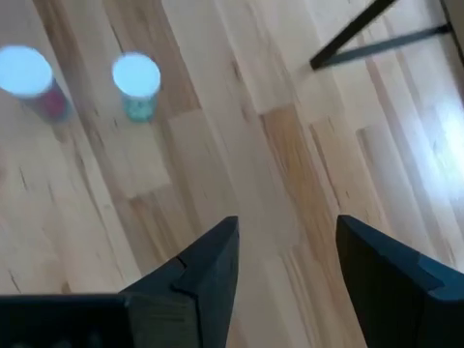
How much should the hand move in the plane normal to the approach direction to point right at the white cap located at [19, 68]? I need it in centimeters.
Move the gripper 13.8 centimeters to the left and 5.1 centimeters up.

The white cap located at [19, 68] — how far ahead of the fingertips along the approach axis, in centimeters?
7.4 centimeters from the fingertips.

